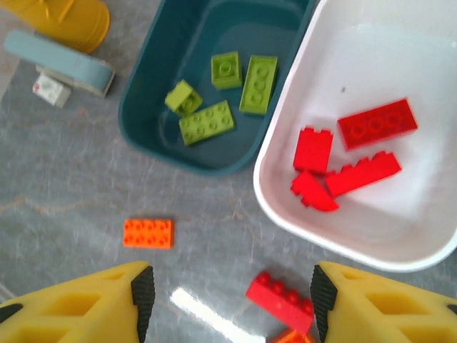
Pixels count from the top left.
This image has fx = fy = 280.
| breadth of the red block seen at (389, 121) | 3.0 centimeters |
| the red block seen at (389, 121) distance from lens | 26.1 centimeters |
